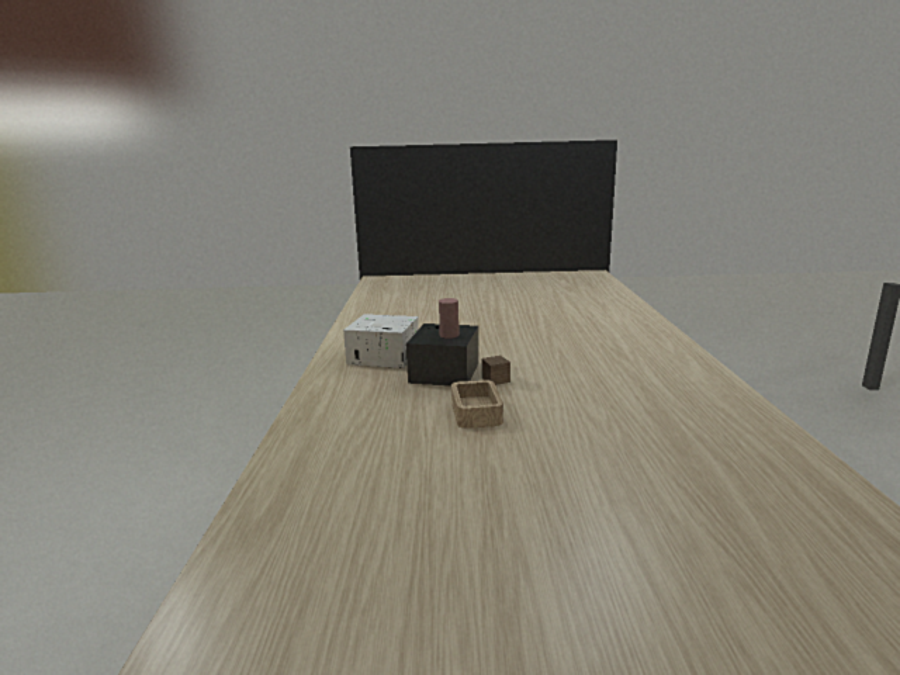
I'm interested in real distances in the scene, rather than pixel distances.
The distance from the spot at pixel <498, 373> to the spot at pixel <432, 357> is 124 mm.
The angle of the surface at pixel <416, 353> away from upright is 0°.
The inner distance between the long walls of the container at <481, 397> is 57 mm.
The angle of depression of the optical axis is 18°.
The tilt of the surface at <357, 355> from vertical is 0°.
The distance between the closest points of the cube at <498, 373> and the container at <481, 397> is 56 mm.
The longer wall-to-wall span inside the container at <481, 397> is 90 mm.
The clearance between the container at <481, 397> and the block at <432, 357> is 55 mm.
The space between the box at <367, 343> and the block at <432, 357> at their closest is 28 mm.
